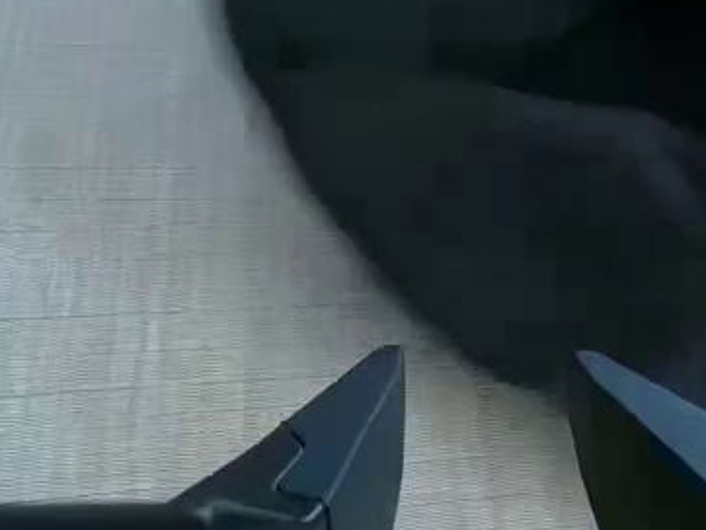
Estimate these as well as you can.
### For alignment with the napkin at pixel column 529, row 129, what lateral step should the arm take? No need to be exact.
right 1 in

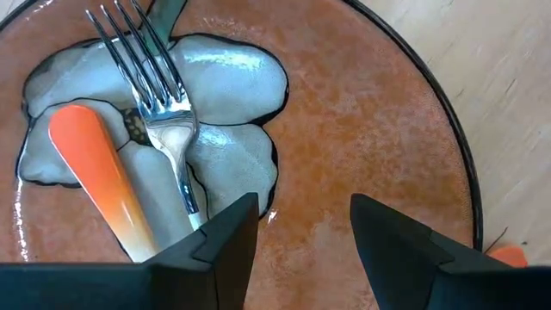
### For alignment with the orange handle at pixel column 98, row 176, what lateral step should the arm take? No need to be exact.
left 3 in

